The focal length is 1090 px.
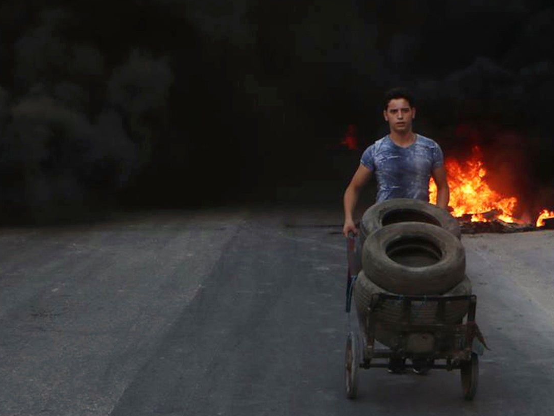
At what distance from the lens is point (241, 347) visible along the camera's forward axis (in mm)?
7551

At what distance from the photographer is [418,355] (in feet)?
19.4

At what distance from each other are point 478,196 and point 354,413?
13.5m

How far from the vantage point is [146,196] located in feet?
76.9

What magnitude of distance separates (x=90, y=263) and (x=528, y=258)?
5.08 m

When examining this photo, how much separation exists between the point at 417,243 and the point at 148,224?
10913mm

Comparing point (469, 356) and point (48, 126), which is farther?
point (48, 126)

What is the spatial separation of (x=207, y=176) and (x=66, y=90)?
968 centimetres

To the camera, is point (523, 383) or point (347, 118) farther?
point (347, 118)

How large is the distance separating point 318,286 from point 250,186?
17480 mm

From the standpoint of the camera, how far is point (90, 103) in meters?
21.0

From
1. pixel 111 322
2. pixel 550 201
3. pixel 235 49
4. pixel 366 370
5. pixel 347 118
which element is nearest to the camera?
pixel 366 370

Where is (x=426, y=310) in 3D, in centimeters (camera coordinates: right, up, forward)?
(80, -55, 587)

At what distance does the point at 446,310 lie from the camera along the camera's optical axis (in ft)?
19.2

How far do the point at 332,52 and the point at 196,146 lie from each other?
426 centimetres

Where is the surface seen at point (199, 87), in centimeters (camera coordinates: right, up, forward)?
(-187, 290, 2593)

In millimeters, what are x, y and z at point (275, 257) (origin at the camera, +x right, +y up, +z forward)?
(-22, -579, 12662)

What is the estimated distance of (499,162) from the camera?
66.8 ft

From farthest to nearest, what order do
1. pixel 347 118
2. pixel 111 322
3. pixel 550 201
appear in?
1. pixel 347 118
2. pixel 550 201
3. pixel 111 322

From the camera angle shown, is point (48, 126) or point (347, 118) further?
point (347, 118)

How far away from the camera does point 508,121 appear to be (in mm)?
21336

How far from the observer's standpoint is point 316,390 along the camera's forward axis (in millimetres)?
6377

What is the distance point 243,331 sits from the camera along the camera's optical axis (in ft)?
26.7
